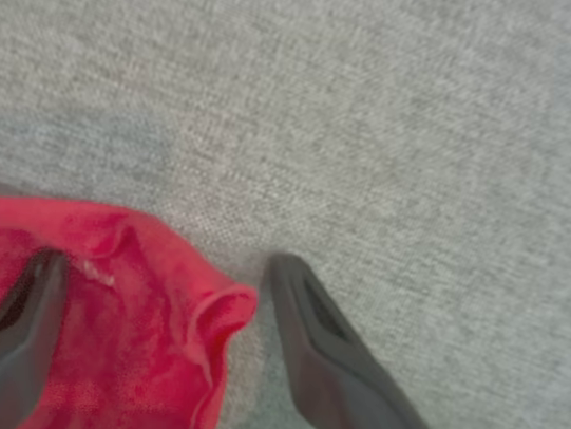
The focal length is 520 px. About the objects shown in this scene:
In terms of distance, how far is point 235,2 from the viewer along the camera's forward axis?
94 millimetres

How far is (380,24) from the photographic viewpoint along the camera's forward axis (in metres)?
0.103

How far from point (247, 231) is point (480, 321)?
51mm

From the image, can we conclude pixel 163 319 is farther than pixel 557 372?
No

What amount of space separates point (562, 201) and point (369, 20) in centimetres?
5.3

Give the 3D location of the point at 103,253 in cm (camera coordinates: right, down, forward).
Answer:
(-3.2, 0.7, 8.8)

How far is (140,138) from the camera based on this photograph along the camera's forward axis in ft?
0.295

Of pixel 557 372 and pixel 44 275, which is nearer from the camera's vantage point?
pixel 44 275

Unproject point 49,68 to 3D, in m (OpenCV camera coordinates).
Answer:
(-0.041, -0.026, 0.084)

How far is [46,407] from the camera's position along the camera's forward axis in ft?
0.291

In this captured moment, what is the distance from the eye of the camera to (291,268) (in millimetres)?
97

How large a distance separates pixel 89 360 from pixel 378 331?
5.6 cm

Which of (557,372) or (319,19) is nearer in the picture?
(319,19)

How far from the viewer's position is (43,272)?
8.4 cm

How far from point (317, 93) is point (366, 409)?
0.180ft

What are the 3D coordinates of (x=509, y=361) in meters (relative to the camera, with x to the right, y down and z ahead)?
(0.043, 0.030, 0.117)

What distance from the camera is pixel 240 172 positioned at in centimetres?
9.6

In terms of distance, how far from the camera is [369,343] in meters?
0.107

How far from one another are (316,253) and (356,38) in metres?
0.040

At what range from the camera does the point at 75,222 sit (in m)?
0.085
